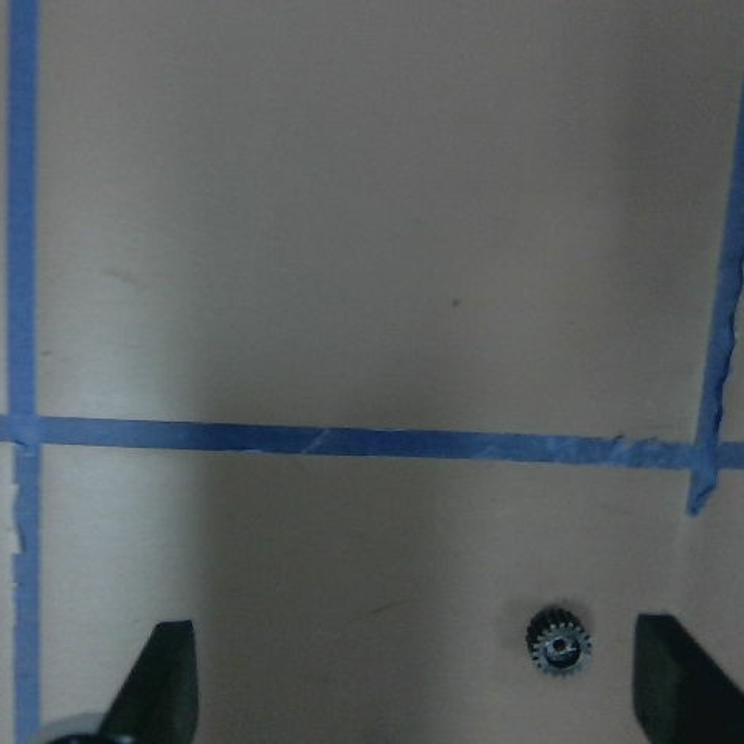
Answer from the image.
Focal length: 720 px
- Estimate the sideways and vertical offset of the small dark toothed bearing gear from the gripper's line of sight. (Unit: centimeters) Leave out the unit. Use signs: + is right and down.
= +6.2, +5.2
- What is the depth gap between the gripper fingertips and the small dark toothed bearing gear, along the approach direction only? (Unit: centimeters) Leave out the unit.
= 9.9
